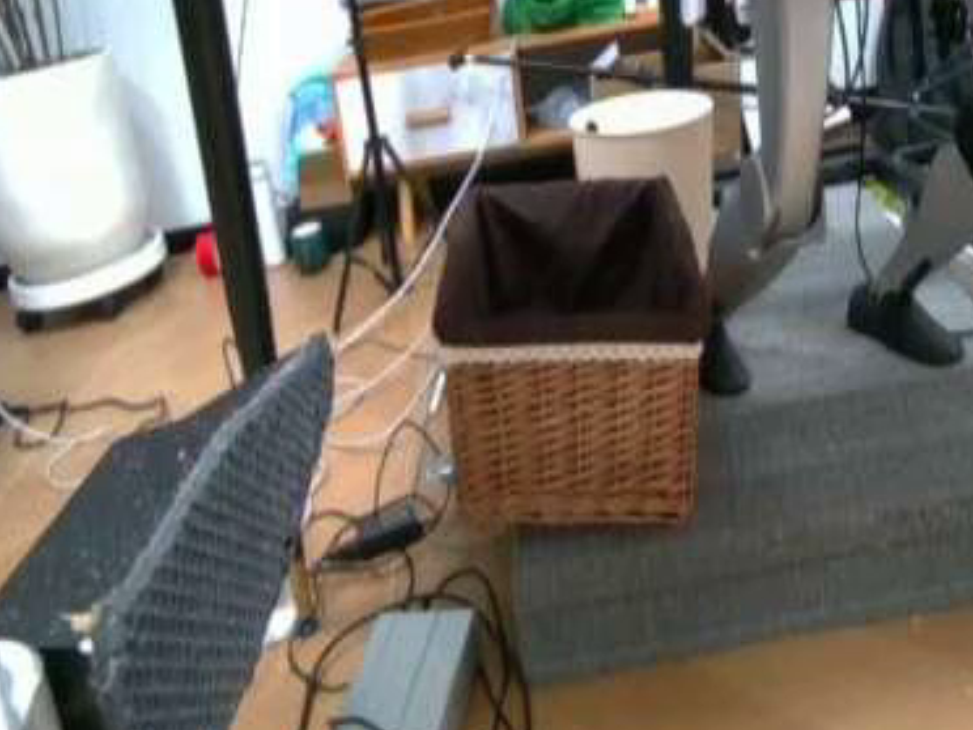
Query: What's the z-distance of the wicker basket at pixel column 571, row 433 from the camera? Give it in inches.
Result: 39.1 in.
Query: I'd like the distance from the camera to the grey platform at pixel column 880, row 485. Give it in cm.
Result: 105.0 cm.
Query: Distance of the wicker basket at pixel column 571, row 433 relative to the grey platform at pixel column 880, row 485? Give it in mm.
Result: 391 mm.
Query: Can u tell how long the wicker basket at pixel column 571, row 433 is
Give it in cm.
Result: 28.6 cm.
